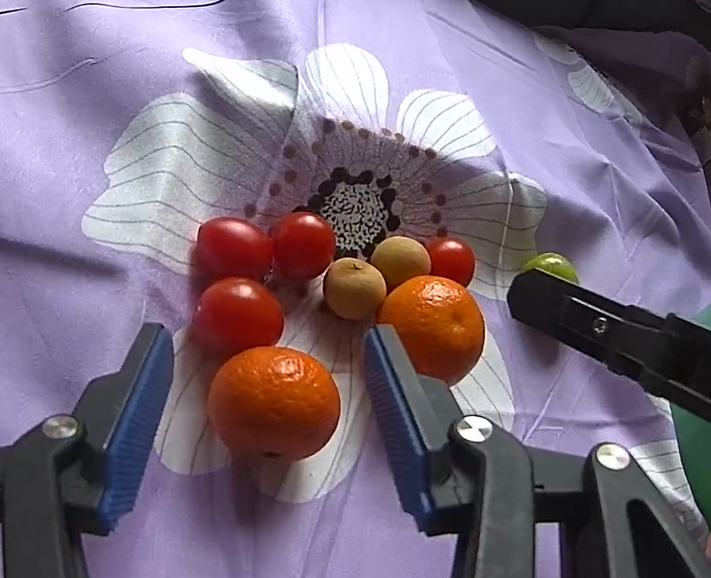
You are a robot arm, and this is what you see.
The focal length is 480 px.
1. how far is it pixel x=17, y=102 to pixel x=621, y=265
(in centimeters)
Estimated: 35.3 centimeters.
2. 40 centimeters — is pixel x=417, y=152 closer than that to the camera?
Yes.
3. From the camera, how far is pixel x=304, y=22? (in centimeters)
I'd estimate 27.0 centimeters.
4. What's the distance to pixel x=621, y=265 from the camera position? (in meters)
Roughly 0.277 meters from the viewpoint.
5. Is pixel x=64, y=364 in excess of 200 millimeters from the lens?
No.
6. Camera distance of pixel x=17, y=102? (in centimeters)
Roughly 17.0 centimeters from the viewpoint.
